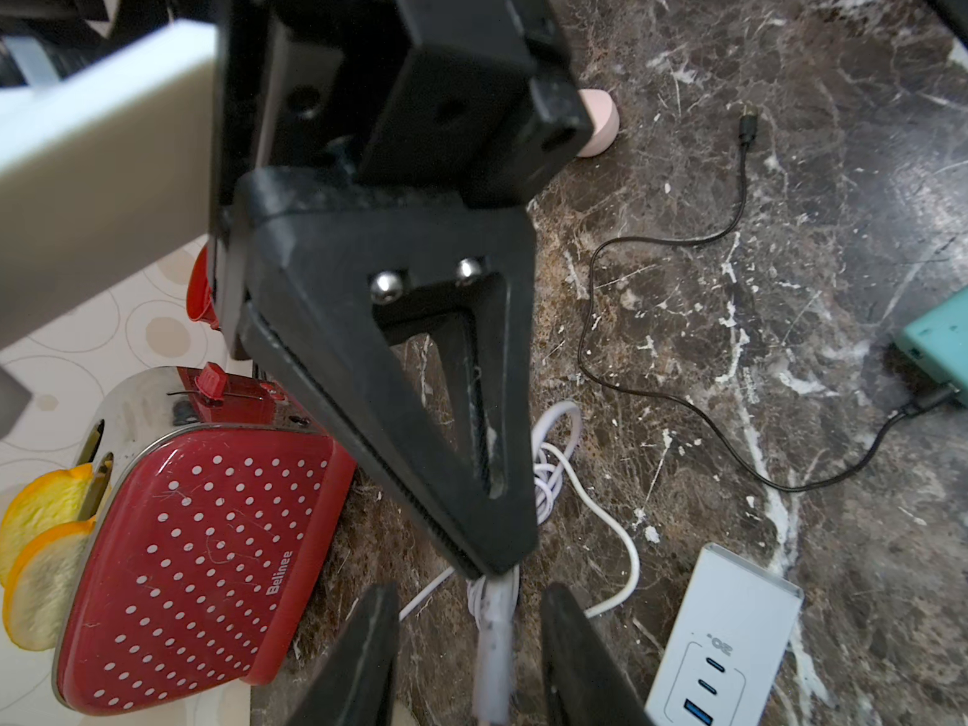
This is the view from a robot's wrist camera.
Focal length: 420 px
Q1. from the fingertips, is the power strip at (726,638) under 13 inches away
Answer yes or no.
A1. Yes

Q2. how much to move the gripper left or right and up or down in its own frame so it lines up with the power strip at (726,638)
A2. Right: 5.0 inches, then down: 4.5 inches

